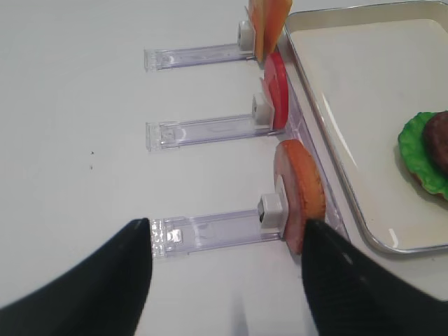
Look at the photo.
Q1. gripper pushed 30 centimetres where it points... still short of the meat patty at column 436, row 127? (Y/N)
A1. N.

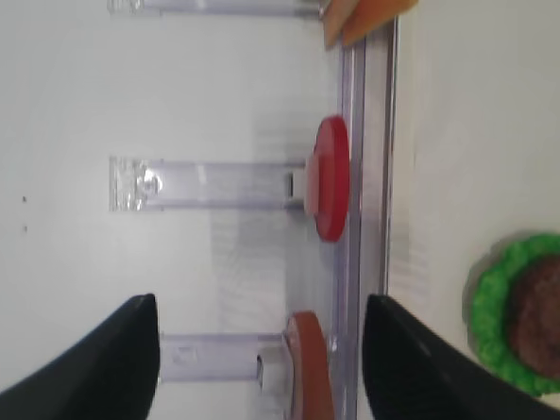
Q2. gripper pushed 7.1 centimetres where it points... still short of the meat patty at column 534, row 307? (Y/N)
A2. Y.

